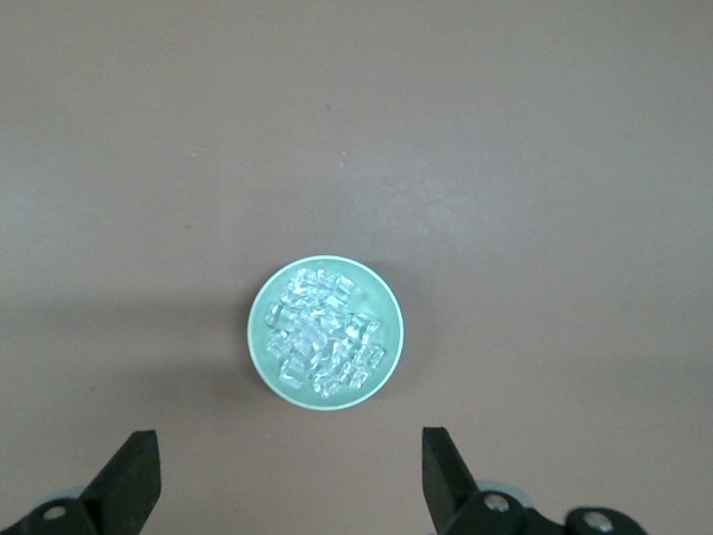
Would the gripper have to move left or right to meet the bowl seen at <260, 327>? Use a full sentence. Measured against the claw, the bowl seen at <260, 327> lies left.
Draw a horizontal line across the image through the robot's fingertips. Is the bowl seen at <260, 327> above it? Yes.
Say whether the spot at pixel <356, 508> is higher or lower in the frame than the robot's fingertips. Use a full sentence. The spot at pixel <356, 508> is lower in the frame.
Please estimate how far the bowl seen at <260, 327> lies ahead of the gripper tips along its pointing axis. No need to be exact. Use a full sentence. The approach-axis offset between the TCP and the bowl seen at <260, 327> is 27 cm.
